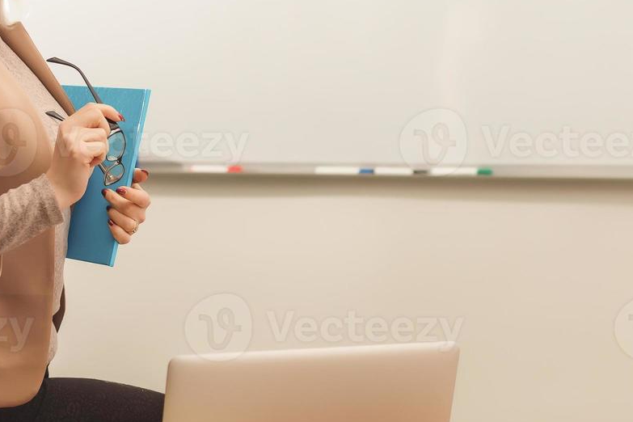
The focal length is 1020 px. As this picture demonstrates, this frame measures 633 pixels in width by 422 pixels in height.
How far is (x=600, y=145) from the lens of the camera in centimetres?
227

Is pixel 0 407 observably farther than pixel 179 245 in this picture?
No

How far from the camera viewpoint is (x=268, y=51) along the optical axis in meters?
2.36

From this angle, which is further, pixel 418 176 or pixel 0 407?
pixel 418 176

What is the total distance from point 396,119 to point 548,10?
1.35 ft

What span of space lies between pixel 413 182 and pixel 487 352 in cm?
42

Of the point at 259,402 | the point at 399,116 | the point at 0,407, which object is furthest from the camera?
the point at 399,116

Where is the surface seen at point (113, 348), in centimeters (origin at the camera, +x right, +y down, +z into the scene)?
(-49, 34, 248)

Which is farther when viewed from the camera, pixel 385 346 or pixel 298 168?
pixel 298 168

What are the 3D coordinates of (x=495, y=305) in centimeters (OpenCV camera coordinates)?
(41, 21, 235)

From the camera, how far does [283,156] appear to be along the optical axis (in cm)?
237

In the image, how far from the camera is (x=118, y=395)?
142 centimetres

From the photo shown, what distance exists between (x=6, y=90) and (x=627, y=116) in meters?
1.43

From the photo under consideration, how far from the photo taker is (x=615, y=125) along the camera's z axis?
2260 mm

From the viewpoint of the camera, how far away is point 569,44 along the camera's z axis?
2.26 metres

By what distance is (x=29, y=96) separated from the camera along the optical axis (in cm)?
145

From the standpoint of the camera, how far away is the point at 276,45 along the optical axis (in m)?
2.36

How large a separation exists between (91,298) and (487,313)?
0.94 meters

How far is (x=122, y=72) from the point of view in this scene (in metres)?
2.41

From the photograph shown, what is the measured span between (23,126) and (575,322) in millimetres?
1425

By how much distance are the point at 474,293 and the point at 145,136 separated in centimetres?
85

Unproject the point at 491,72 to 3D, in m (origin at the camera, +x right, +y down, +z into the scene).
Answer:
(0.39, -0.31, 2.29)

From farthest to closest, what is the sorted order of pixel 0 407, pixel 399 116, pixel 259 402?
pixel 399 116 > pixel 0 407 > pixel 259 402
